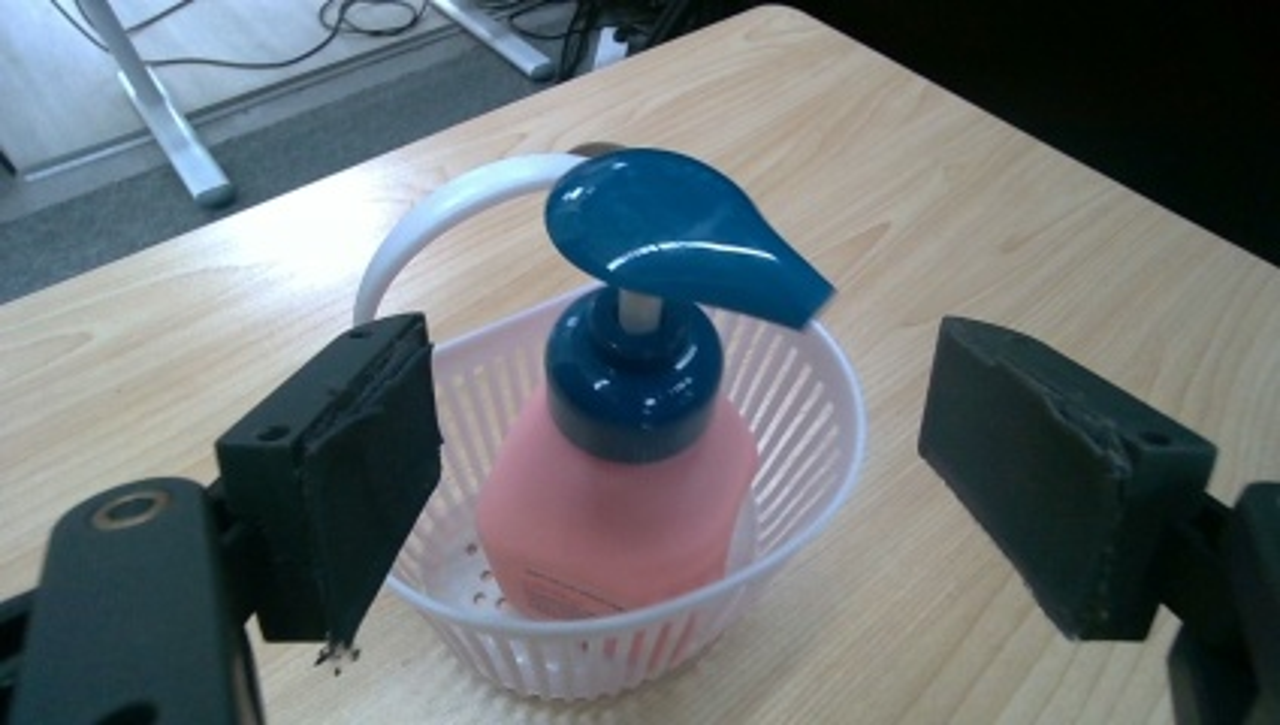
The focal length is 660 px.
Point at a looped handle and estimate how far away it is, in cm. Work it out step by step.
Location: (514, 176)
Endpoints: (359, 287), (539, 154)
Span in the image = √((539 − 359)² + (287 − 154)²) = 224 px
Real span ≈ 5.1 cm
Distance from the camera = focal length × real span ÷ span in the image = 660 × 5.1 ÷ 224 = 15.0 cm
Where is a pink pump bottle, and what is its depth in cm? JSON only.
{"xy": [614, 490], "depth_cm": 14.3}
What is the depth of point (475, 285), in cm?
32.2
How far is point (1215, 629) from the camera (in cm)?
6.3
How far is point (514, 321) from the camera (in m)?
0.186
